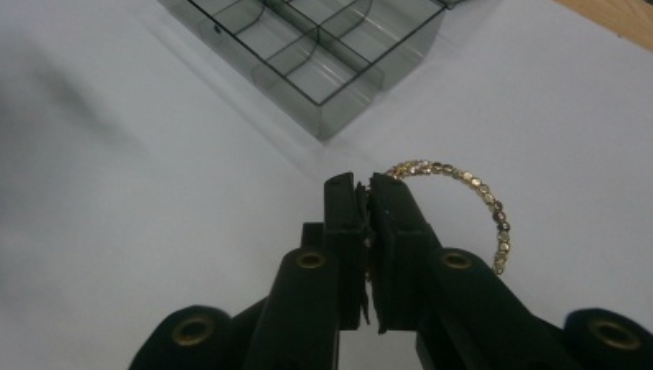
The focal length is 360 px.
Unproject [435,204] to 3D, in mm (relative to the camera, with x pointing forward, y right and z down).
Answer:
(223, 68, 12)

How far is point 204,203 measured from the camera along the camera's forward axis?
0.22 m

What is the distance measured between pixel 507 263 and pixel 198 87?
0.23m

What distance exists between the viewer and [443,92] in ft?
0.86

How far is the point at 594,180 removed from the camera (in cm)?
23.4

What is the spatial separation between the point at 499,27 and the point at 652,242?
0.633 ft

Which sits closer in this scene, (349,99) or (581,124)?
(349,99)

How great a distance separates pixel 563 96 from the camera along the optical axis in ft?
0.87

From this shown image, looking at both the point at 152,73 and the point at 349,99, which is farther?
the point at 152,73

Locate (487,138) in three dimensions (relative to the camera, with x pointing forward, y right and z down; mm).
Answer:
(246, 111, -32)

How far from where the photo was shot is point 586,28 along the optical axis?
0.30m

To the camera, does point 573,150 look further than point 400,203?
Yes

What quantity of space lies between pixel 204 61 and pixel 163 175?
0.10 meters

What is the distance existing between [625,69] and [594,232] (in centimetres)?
15.3

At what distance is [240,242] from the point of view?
0.683 ft

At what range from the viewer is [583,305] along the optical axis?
0.648ft

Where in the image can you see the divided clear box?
(308, 38)

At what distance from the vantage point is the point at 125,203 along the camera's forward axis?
0.711 feet
